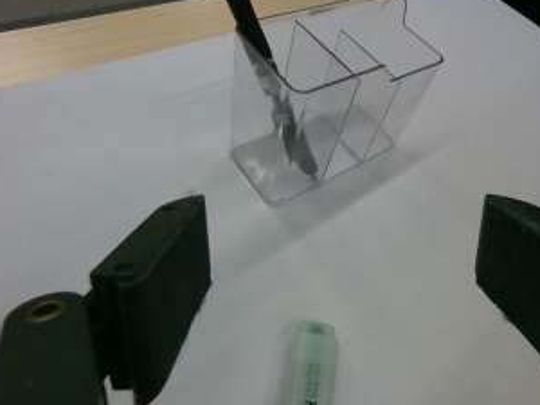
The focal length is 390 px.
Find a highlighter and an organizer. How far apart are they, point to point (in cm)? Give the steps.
Highlighter: at (312, 359), depth ~ 20.0 cm
Organizer: at (324, 103), depth ~ 20.5 cm
Gap across the image ~ 13.2 cm
Depth gap = 20.5 - 20.0 = 0.5 cm
Total distance = sqrt(gap across the image**2 + depth gap**2) = sqrt(13.2**2 + 0.5**2) = 13.2 cm
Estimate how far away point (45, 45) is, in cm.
34.5
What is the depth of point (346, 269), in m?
0.25
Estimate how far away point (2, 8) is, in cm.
135.3
